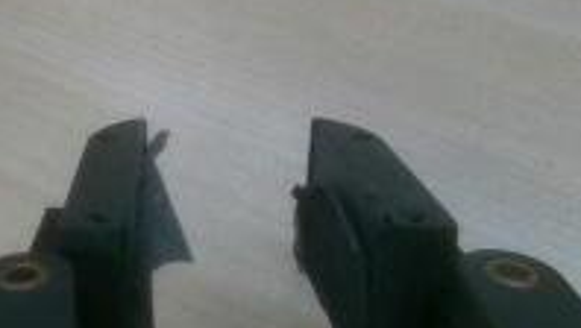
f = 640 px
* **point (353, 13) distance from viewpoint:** 0.158 metres
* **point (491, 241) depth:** 0.139 metres
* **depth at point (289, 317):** 0.134 metres
